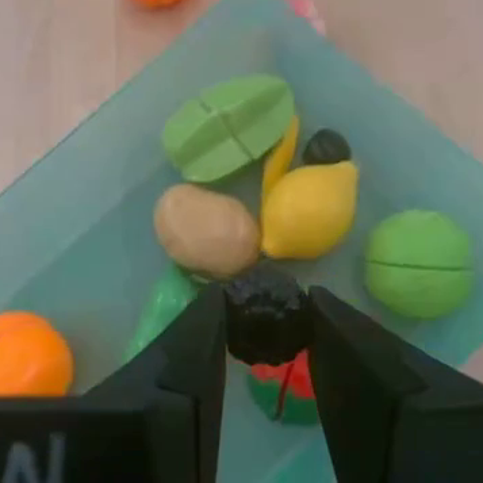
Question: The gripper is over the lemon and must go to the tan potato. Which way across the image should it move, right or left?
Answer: left

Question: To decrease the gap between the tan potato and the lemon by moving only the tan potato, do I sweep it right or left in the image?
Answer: right

